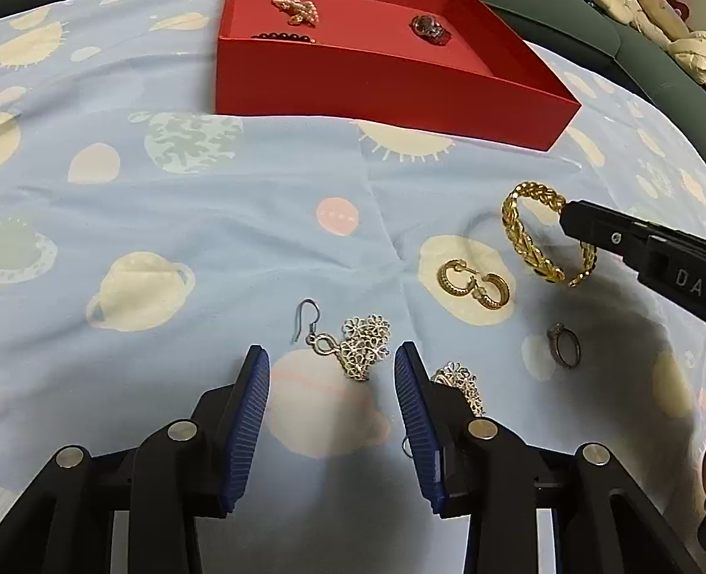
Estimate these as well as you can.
**please estimate depth for point (x=447, y=310)
Answer in a sentence.**
The image puts point (x=447, y=310) at a depth of 16.8 centimeters.

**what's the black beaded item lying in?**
it's lying in the red box.

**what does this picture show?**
a black gripper with blue ridged pads is over a light blue planet-patterned cloth with several pieces of jewelry spread out on it, near an open red box.

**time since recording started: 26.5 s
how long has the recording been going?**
26.5 s

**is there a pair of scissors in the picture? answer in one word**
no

